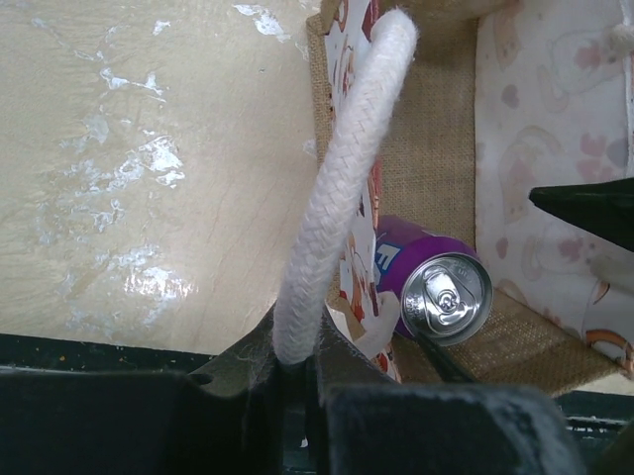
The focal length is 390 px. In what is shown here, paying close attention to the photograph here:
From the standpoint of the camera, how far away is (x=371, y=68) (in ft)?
0.232

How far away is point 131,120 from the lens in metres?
0.272

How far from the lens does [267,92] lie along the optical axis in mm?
282

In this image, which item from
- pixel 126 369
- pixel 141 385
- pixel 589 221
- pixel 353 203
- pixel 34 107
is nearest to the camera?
pixel 141 385

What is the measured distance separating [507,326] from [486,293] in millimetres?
54

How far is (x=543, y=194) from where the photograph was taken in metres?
0.191

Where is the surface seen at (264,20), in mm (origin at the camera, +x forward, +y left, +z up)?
(272, 41, 157)

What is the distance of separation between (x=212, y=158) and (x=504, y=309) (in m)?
0.234

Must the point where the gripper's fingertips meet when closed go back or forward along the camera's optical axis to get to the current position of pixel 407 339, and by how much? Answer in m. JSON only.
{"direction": "forward", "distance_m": 0.078}

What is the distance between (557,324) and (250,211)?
0.726 ft

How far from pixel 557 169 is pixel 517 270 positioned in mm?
75

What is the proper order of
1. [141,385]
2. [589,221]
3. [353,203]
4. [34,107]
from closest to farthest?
[141,385]
[353,203]
[589,221]
[34,107]

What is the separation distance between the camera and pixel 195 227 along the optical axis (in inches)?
11.55

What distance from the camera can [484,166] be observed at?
30.1 cm

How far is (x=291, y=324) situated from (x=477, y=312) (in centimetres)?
16.0

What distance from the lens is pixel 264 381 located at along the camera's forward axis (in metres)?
0.071

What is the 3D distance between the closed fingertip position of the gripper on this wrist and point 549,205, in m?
0.138

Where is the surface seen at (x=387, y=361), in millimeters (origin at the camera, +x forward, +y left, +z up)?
(184, -32, -58)

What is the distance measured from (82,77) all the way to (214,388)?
0.921ft

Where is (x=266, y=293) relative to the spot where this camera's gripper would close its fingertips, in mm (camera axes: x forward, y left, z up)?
(164, 36, -18)

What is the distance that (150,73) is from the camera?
268 millimetres

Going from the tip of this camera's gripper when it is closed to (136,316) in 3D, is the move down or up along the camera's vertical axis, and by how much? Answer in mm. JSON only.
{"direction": "down", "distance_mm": 34}

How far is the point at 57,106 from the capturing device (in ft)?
0.863

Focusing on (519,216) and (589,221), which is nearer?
(589,221)

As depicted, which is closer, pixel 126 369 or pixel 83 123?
pixel 83 123

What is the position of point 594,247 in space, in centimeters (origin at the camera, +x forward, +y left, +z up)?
(21.1, -15.1, -0.4)

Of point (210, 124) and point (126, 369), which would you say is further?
point (126, 369)
